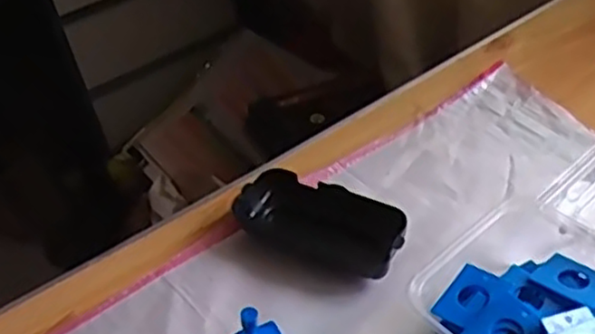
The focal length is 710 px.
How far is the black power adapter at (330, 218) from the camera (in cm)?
46.5
